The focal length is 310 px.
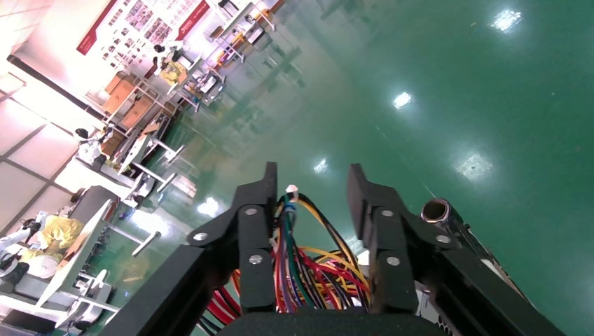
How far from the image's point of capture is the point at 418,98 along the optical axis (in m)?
1.806

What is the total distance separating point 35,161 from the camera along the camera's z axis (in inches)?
191.19

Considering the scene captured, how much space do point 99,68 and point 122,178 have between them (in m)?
2.407

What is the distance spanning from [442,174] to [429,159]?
12.4 centimetres

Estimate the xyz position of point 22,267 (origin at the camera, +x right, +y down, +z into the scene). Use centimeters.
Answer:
(-252.0, 88.6, 278.0)

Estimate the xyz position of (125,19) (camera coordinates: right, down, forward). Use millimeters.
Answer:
(-2877, -2552, 5055)

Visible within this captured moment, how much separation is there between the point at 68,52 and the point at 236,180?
4466 mm

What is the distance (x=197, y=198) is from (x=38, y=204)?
3.262m

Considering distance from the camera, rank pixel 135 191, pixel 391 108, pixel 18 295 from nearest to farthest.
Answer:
pixel 391 108, pixel 18 295, pixel 135 191

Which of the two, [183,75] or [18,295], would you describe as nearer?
[18,295]

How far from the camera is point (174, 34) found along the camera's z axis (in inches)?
208.87

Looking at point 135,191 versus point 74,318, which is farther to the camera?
point 135,191

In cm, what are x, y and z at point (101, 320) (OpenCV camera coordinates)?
(-184.6, 140.5, 284.8)

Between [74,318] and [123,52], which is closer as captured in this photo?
[74,318]

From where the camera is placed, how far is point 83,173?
3.980 meters

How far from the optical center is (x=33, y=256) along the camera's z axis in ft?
9.648

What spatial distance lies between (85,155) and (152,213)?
4.010 feet

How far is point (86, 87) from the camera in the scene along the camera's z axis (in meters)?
5.374

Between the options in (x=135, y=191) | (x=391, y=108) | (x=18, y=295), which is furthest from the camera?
(x=135, y=191)

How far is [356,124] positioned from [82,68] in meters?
5.402

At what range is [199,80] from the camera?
5.239 m

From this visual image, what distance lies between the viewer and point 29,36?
4.878 m

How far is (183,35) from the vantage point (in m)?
5.323
